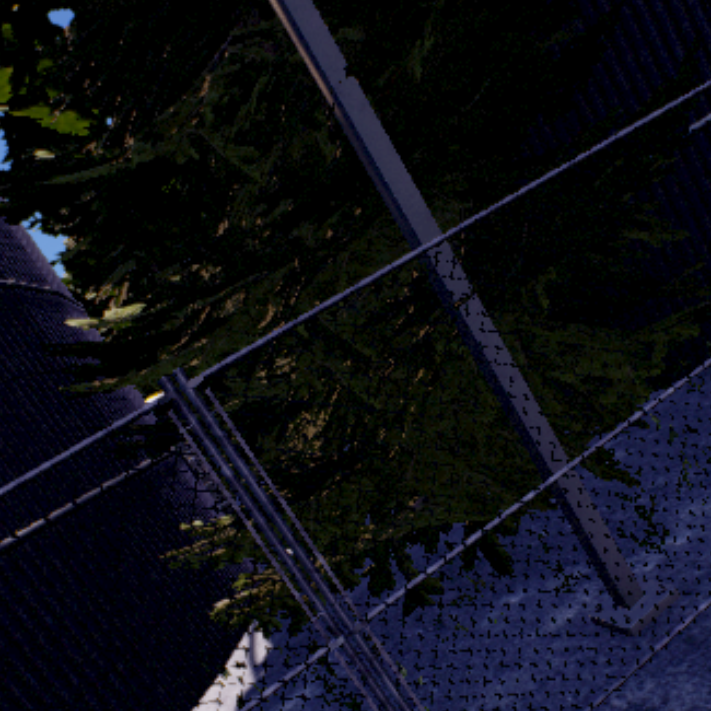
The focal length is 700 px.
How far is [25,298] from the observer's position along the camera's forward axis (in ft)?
36.2

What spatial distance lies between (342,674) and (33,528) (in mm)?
4006

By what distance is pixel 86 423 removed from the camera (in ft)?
34.0

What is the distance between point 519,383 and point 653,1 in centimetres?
677

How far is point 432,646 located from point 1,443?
18.6 ft

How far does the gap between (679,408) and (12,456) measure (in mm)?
8284

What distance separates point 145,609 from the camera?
8999 mm

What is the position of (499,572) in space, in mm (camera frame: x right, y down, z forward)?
(1539, 2307, 6976)

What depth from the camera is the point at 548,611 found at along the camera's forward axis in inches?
225

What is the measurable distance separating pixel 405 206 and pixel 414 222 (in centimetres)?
11

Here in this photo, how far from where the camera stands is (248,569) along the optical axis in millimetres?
12252

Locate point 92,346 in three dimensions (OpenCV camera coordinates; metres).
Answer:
(-2.46, 0.01, 7.20)

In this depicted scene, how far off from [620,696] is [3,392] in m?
8.09

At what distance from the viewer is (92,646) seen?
8.06 meters

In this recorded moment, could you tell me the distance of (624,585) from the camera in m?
4.85

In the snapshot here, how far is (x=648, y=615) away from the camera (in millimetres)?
4669

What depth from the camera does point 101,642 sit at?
26.9 feet

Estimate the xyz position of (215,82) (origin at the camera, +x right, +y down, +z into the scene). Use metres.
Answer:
(-1.25, -2.49, 7.44)
